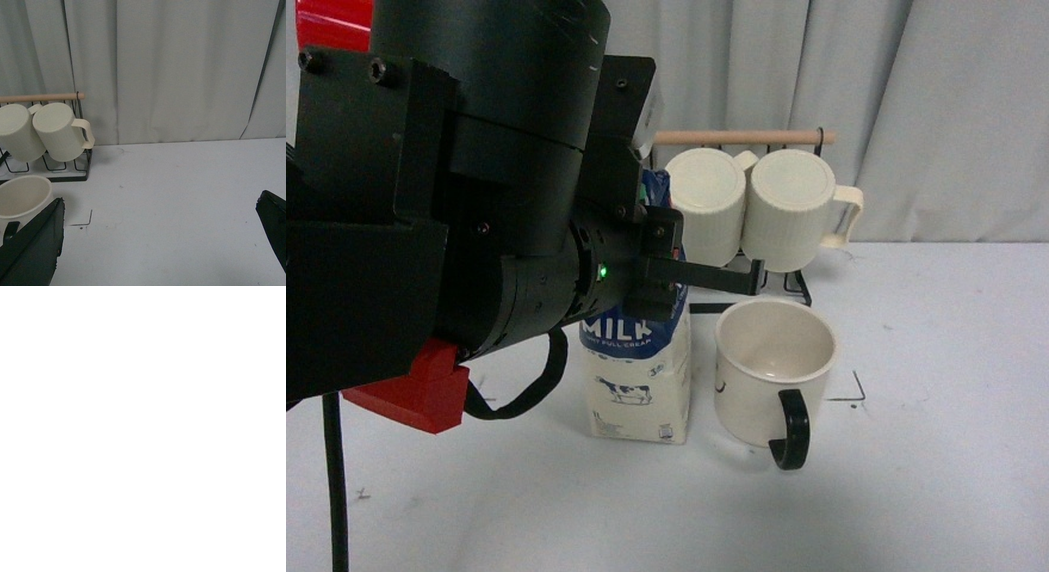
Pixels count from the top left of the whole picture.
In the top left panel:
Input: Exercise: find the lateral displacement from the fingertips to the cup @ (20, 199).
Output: Roughly 0.201 m left.
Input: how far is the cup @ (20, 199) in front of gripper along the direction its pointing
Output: Looks like 0.229 m.
